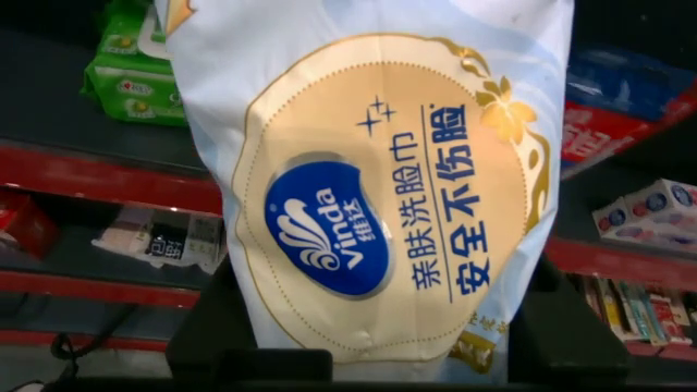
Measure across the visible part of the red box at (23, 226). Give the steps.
True span ~ 7.5 cm
Edges: (17, 246), (32, 202)
Span in the image = sqrt((32 - 17)**2 + (246 - 202)**2) = 46 px
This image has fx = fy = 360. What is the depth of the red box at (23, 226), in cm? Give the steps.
Depth = focal length * true span / span in the image = 360 * 7.5 / 46 = 58.7 cm
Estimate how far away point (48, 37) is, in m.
0.357
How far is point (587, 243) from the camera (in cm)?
41.5
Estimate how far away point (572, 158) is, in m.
0.369
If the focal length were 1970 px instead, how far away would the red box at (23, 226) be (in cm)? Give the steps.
Depth = focal length * true span / span in the image = 1970 * 7.5 / 46 = 321.2 cm
